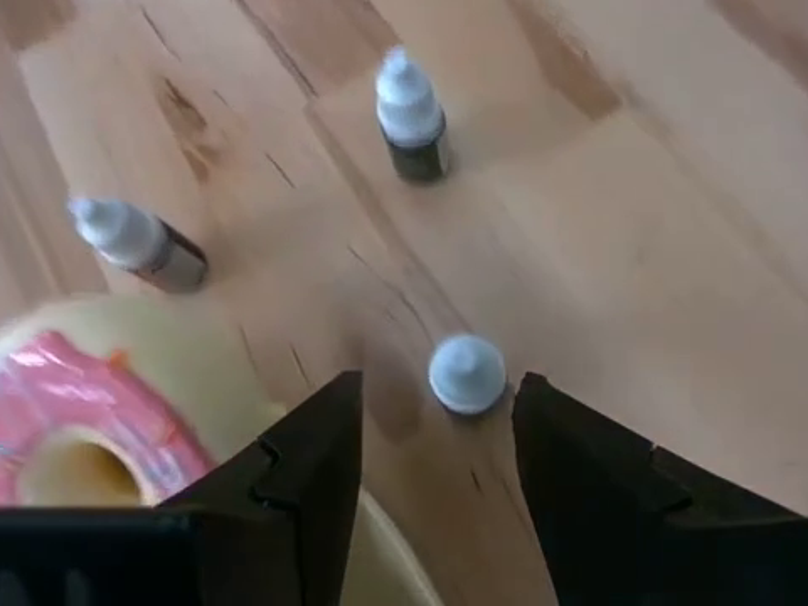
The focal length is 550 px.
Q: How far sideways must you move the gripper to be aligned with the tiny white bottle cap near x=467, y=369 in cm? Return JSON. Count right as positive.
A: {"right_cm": 0.7}
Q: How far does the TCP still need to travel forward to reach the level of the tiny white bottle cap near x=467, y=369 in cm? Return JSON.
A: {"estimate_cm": 2.5}
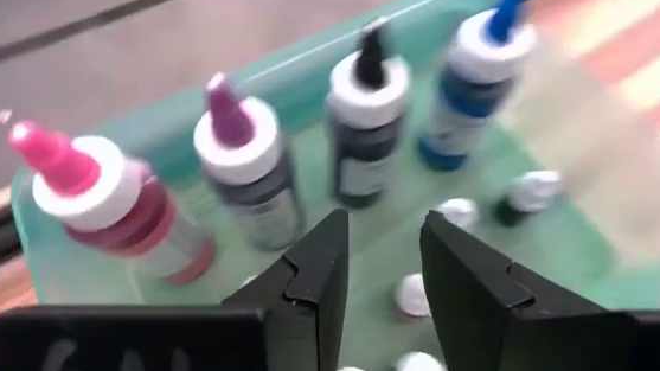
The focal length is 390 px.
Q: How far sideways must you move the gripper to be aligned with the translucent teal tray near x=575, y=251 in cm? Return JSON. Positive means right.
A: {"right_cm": 11.0}
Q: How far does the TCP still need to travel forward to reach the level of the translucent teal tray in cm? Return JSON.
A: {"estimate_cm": 8.5}
